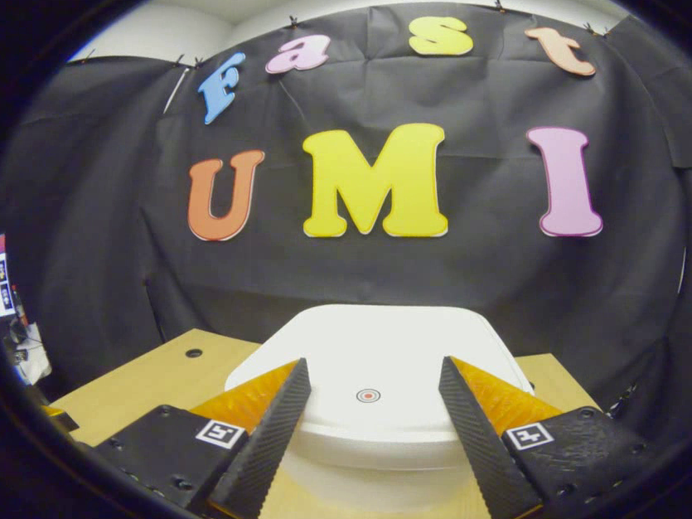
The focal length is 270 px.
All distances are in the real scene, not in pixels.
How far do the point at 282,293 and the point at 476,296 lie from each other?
1.649 ft

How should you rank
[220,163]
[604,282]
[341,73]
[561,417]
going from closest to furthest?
[561,417], [604,282], [341,73], [220,163]

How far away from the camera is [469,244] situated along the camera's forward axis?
1.795 feet

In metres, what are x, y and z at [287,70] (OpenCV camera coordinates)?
(-0.219, -0.695, 0.644)

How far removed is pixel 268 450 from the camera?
0.072 m

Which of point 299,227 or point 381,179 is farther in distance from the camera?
point 299,227

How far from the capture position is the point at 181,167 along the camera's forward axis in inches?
31.13

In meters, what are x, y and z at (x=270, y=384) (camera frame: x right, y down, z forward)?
(-0.041, 0.072, 0.119)

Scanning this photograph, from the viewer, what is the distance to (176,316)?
2.895 feet

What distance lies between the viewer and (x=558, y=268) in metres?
0.467

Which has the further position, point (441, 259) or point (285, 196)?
point (285, 196)

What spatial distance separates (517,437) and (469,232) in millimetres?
556

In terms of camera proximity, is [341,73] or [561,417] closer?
[561,417]

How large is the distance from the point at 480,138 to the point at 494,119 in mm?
78

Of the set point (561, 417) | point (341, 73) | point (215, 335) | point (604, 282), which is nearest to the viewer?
point (561, 417)

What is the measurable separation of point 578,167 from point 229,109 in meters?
1.061

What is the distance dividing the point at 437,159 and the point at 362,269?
34.8 centimetres

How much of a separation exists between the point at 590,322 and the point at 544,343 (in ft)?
0.484

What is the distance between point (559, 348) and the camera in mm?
494

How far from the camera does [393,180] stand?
590 millimetres

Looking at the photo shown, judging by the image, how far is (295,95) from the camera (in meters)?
0.645

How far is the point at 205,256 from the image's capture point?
0.776m

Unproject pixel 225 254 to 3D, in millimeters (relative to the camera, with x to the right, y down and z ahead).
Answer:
(-371, -16, 751)
